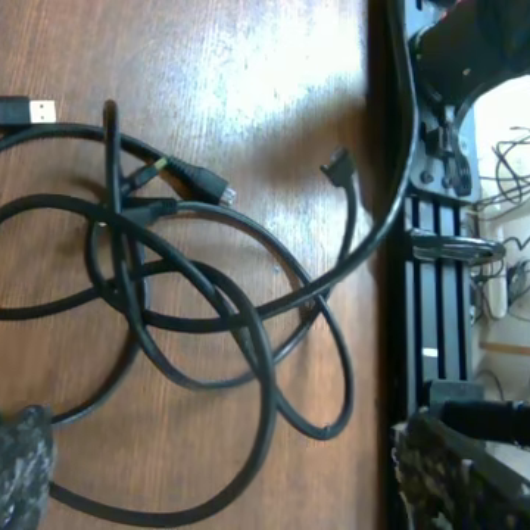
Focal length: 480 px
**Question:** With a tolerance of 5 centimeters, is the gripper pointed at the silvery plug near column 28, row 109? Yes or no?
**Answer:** No

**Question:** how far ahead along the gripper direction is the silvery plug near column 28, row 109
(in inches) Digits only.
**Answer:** 7.6

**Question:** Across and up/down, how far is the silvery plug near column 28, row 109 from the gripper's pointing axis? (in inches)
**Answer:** 4.4 left; 1.4 up

